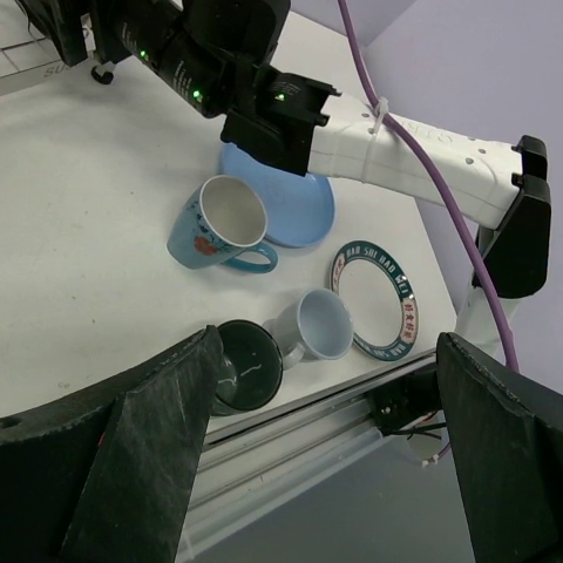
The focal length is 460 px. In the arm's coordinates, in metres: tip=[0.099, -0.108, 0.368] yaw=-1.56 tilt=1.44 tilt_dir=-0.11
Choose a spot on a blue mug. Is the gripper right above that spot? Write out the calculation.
Blue mug: at (236, 208)
Where the gripper would land: (33, 454)
Gap right in the picture ≈ 0.100 m
Gap up in the picture ≈ 0.267 m
Picture right, in the arm's axes = (cos(yaw), sin(yaw)) = (cos(-1.56), sin(-1.56)) = (0.011, -1.000)
Picture up, in the arm's axes = (-sin(yaw), cos(yaw)) = (1.000, 0.011)
Move = gap right × picture right + gap up × picture up = 0.100 × (0.011, -1.000) + 0.267 × (1.000, 0.011) = (0.268, -0.097) m
Target = tip + move = (0.099, -0.108) + (0.268, -0.097) = (0.367, -0.205) m
Length of the move = √(0.268² + (-0.097)²) = 0.285 m
Lined up (within 0.02 m)? 0.285 ≥ 0.02, so no
